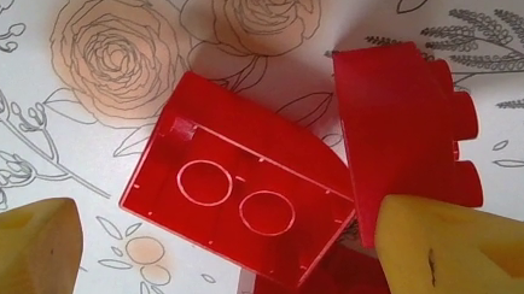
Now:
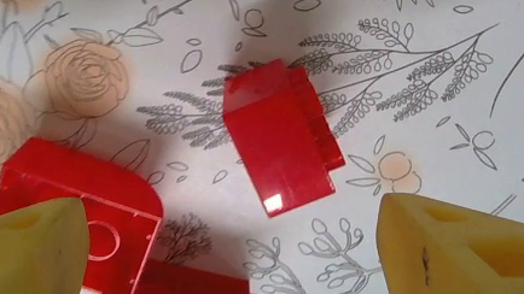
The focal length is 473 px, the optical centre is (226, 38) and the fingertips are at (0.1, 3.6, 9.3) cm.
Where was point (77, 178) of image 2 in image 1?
[248, 134]
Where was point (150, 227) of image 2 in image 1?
[338, 207]
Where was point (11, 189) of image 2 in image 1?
[169, 138]
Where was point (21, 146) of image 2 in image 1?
[174, 82]
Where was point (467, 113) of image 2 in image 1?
out of view
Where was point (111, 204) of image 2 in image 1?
[291, 171]
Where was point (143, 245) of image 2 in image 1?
[327, 226]
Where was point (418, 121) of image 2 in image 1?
out of view
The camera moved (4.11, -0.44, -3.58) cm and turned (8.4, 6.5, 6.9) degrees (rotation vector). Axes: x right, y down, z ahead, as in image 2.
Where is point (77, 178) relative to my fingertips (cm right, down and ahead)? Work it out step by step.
In image 1: (248, 134)
Lens distortion: small
Corrected for the turn = (248, 134) rotated by (-8.4, -6.5, -6.9) degrees = (210, 209)
Disparity in x = 210 - 77 = 133 px
Pixels from centre = 210 - 226 = -16 px
Depth = (focal length × move right - pixels from centre × move ahead) / disparity = (473 × 4.11 - (-16) × (-3.58)) / 133 = (1944.03 - 57.28) / 133 = 1886.75 / 133 = 14.2 cm
Right of the camera = (x - centre x) × depth / focal length = (77 - 226) × 14.2 / 473 = -4.5 cm
Down from the camera = (y - centre y) × depth / focal length = (178 - 38) × 14.2 / 473 = 4.2 cm
Offset = (right, down, depth) - fingertips = (-4.5, 4.2, 14.2) - (0.1, 3.6, 9.3) = (-4.6, 0.6, 4.9) cm
If I closed now, would that point be between the fingertips? no
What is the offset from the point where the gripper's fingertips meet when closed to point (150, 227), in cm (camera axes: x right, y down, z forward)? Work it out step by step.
In image 1: (338, 207)
Lens distortion: small
Corrected for the turn = (338, 207) rotated by (-8.4, -6.5, -6.9) degrees = (312, 272)
Disparity in x = 312 - 150 = 162 px
Pixels from centre = 312 - 226 = 86 px
Depth = (focal length × move right - pixels from centre × move ahead) / disparity = (473 × 4.11 - 86 × (-3.58)) / 162 = (1944.03 - (-307.88)) / 162 = 2251.91 / 162 = 13.9 cm
Right of the camera = (x - centre x) × depth / focal length = (150 - 226) × 13.9 / 473 = -2.2 cm
Down from the camera = (y - centre y) × depth / focal length = (227 - 38) × 13.9 / 473 = 5.6 cm
Offset = (right, down, depth) - fingertips = (-2.2, 5.6, 13.9) - (0.1, 3.6, 9.3) = (-2.3, 2.0, 4.6) cm
If I closed now, would that point be between the fingertips? no
